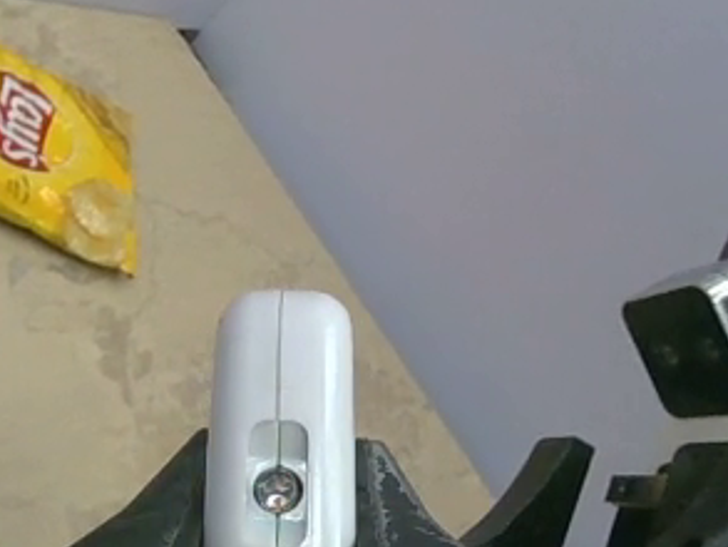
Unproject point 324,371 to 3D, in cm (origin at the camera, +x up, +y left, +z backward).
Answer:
(-1.1, 0.5, -11.0)

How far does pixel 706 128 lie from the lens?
2.399 ft

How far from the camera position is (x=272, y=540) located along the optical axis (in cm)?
10.0

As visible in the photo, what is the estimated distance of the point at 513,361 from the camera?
0.83 metres

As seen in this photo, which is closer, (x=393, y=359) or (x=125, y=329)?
(x=125, y=329)

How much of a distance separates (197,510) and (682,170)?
0.69m

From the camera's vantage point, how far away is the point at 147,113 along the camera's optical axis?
796 millimetres

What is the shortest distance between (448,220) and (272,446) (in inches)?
29.56

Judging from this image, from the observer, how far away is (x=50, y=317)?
580mm

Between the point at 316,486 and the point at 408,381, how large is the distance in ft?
2.38

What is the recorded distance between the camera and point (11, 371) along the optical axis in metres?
0.53

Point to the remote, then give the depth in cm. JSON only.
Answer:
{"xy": [277, 518], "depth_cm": 10.1}

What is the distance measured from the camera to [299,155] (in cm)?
92.4

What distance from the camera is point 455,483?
2.551 ft

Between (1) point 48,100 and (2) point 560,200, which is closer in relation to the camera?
(1) point 48,100

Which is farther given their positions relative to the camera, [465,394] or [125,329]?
[465,394]

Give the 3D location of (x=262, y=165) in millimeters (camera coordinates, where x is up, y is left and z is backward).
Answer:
(97, 92, -876)

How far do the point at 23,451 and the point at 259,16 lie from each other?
0.55 metres
